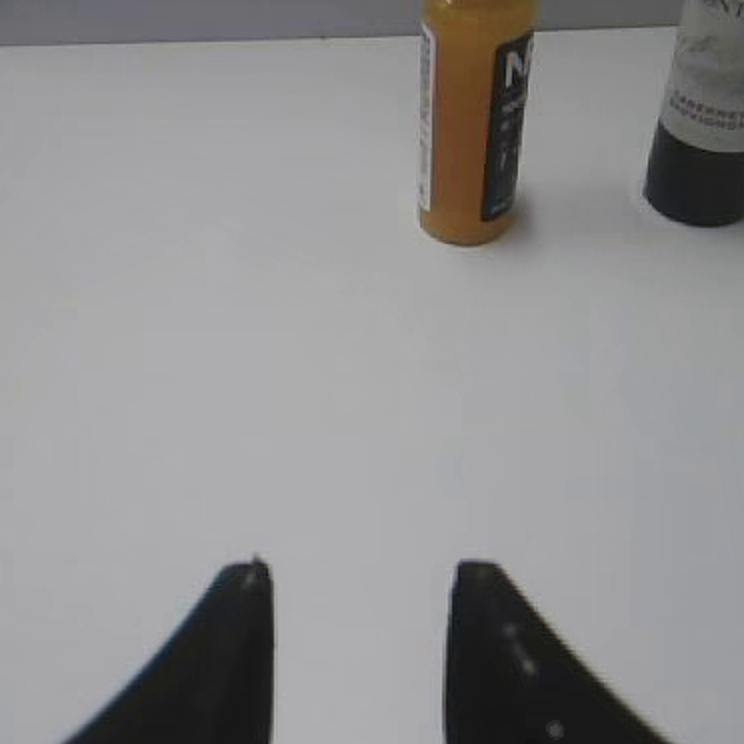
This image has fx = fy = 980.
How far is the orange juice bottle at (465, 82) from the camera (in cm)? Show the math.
True size ~ 4.9 cm
Edges: (420, 80), (526, 87)
Apparent size = sqrt((526 - 420)**2 + (87 - 80)**2) = 106 px
Distance from the camera = focal length * true size / apparent size = 980 * 4.9 / 106 = 45.3 cm
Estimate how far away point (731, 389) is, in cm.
43.7
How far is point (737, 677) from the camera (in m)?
0.343
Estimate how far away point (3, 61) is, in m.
0.632
